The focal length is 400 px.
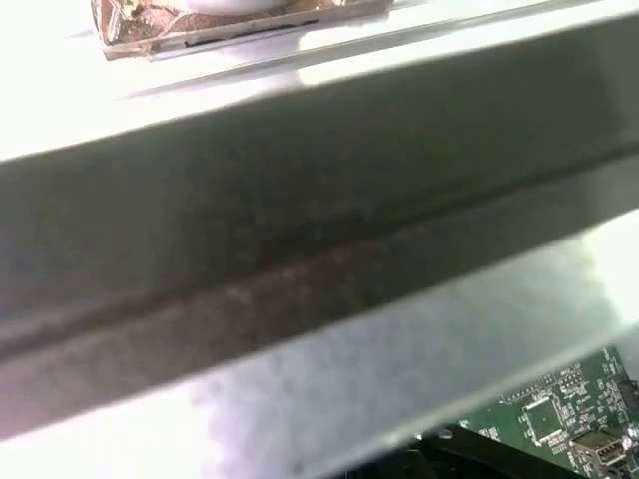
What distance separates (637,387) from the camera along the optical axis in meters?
0.185

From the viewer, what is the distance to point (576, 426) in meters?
0.181

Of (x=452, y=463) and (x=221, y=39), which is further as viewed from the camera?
(x=221, y=39)

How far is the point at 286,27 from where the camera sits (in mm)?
213

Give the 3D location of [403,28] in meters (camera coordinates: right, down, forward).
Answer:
(0.049, -0.125, 0.227)

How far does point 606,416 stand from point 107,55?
11.71 inches

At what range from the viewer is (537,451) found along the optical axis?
176 millimetres

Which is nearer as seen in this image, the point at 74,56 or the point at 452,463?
the point at 452,463

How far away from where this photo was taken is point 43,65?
0.198 meters

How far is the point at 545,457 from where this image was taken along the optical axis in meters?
0.177

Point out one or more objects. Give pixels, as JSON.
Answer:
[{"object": "case wall", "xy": [300, 248]}]

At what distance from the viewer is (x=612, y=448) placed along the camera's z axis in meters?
0.170

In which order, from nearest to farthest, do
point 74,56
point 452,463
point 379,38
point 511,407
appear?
point 452,463 < point 511,407 < point 74,56 < point 379,38

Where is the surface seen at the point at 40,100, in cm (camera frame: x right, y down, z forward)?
(-14.7, -7.6, 20.6)

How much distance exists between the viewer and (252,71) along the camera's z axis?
212mm

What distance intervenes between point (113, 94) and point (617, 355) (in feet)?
0.945

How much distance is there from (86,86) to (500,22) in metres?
0.241
